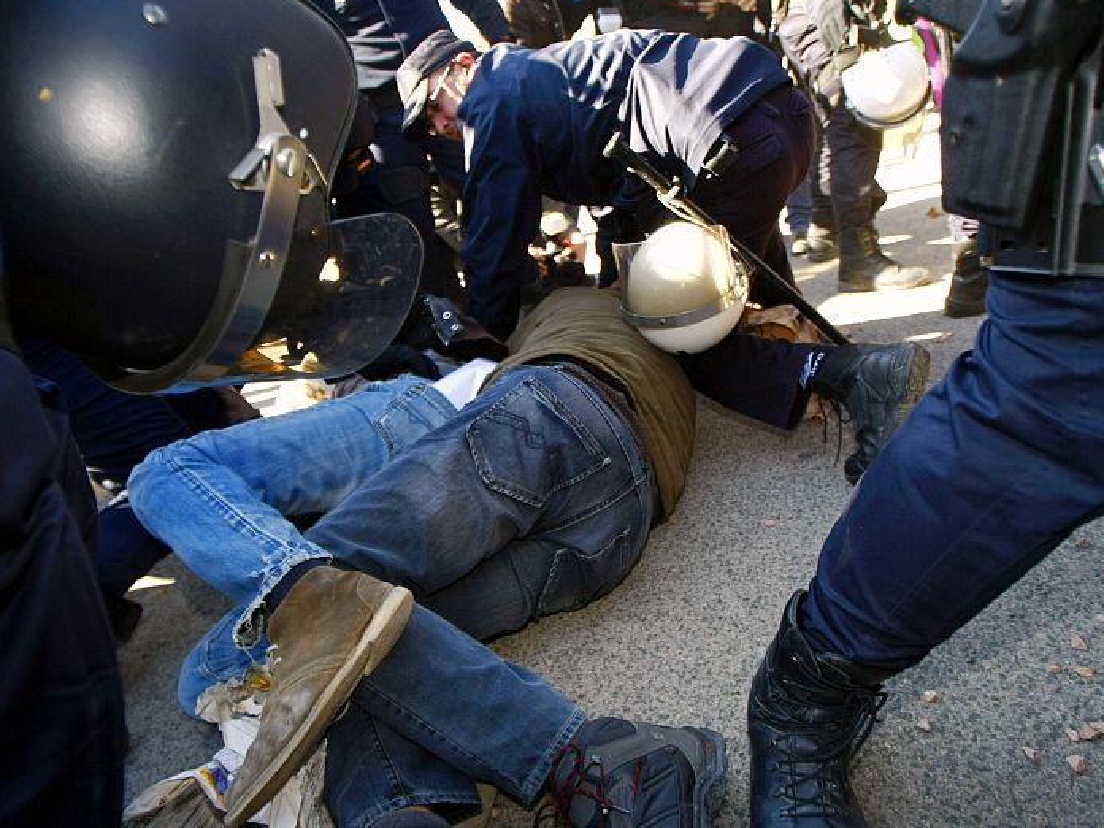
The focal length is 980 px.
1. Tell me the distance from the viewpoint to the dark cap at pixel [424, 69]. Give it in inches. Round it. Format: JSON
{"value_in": 84}
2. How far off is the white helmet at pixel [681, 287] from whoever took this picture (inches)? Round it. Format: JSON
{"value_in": 71}
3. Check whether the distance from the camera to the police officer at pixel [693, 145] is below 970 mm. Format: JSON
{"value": false}
